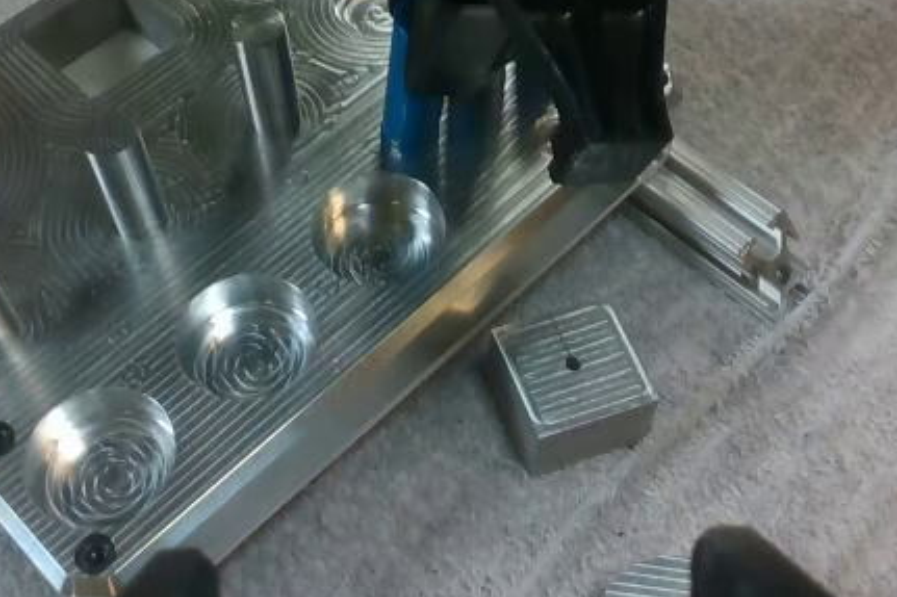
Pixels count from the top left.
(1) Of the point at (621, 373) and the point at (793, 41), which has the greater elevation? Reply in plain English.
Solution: It's the point at (621, 373).
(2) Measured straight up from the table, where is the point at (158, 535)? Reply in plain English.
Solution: Its height is 5.5 cm.
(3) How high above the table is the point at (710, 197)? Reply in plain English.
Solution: It's 2.0 cm up.
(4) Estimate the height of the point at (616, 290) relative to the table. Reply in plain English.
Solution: Its height is 0.0 cm.
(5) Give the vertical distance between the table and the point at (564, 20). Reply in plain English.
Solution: Its height is 17.4 cm.
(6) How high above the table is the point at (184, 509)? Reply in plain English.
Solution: Its height is 5.5 cm.
